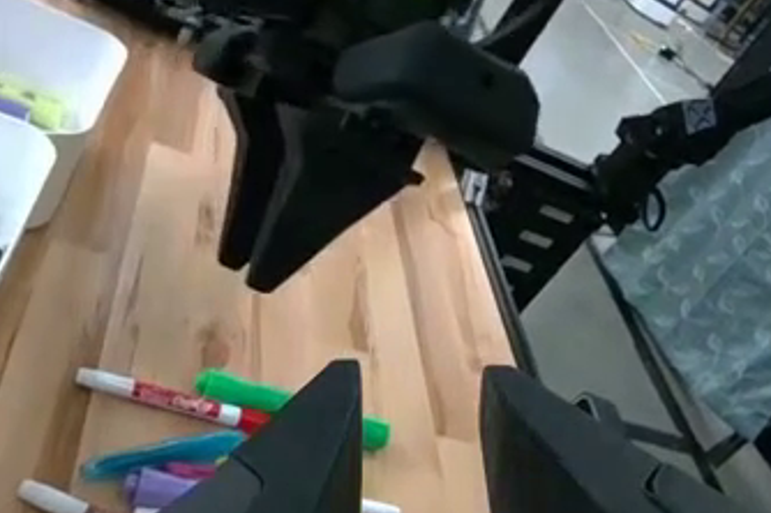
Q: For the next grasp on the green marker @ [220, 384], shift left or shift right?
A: Left
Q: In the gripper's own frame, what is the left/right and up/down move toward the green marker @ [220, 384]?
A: 9.4 cm left; 14.9 cm down
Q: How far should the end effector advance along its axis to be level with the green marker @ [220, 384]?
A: 27.9 cm
